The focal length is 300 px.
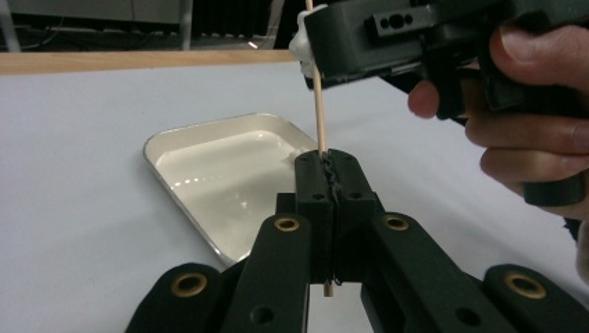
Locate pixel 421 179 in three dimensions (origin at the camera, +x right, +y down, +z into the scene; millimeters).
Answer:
(143, 14, 338)

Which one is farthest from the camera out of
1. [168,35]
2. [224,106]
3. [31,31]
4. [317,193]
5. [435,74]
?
[168,35]

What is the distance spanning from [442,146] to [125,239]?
39.9 centimetres

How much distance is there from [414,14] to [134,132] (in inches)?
9.69

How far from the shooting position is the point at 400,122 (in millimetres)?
445

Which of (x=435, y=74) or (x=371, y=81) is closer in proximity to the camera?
(x=435, y=74)

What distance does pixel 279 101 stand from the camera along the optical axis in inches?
15.40

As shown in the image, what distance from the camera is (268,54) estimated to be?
1.846 ft

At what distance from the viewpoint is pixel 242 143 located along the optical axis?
11.67 inches

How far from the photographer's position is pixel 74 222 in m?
0.187

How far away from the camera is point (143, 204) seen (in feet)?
0.695

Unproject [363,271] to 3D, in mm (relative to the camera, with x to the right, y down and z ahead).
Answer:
(19, 28, 82)

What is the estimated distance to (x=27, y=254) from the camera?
16.5 cm

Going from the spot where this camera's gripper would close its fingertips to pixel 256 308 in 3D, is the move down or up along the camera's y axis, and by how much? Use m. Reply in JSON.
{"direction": "down", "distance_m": 0.016}

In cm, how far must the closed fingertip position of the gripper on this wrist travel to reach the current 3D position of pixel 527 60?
9.4

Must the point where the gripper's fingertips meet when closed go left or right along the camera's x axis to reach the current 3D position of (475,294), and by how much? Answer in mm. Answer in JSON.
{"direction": "right", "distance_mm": 22}

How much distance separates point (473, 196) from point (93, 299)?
0.362m

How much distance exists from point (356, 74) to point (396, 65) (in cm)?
2.2

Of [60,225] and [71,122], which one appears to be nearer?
[60,225]

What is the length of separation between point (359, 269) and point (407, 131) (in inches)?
15.22

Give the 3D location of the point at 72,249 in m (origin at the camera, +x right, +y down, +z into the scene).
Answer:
(-0.129, 0.048, 0.174)

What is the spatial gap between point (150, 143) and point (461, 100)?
0.216 m

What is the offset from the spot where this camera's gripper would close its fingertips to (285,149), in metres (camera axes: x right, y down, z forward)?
(-0.019, -0.026, 0.195)

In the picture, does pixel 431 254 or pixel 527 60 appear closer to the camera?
pixel 431 254

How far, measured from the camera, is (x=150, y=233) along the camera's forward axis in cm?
19.6

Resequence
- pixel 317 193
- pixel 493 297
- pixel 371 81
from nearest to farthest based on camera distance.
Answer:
pixel 493 297, pixel 317 193, pixel 371 81

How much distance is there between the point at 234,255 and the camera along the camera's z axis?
0.197m
